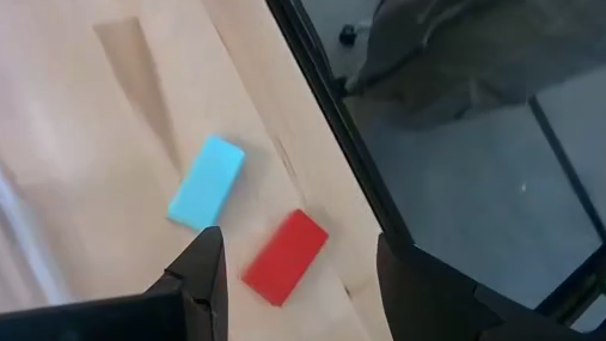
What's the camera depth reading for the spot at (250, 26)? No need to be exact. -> 31 centimeters
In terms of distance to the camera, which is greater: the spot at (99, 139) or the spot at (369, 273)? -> The spot at (369, 273)
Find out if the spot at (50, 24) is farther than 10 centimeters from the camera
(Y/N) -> Y
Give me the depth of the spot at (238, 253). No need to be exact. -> 26 centimeters
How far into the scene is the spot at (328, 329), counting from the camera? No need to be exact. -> 27 centimeters
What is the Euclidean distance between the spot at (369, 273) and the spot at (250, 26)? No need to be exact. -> 21 centimeters
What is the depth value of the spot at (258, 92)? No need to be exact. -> 30 centimeters
